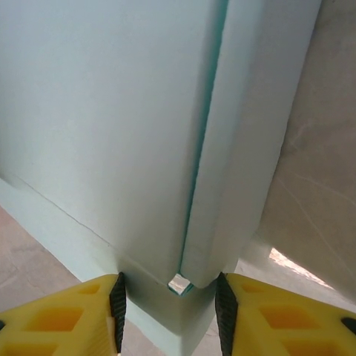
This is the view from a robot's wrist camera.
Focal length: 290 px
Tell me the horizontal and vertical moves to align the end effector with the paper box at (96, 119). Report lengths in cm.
left: 2.0 centimeters; up: 5.3 centimeters

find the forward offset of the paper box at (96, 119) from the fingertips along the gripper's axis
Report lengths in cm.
0.7 centimeters

